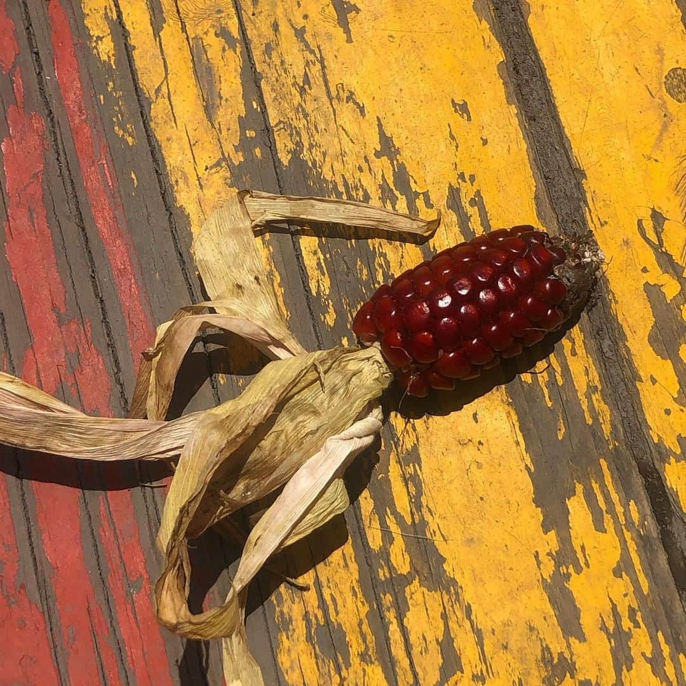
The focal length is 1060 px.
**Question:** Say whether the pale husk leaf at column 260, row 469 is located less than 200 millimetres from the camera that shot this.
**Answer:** No.

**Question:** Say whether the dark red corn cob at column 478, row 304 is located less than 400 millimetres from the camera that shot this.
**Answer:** Yes.

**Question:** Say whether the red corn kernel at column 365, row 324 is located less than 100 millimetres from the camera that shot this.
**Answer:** No.

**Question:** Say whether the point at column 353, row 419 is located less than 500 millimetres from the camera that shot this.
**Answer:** Yes.

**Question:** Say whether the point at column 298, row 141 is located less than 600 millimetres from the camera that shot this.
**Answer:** Yes.

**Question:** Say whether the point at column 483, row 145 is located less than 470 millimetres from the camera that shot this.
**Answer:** Yes.

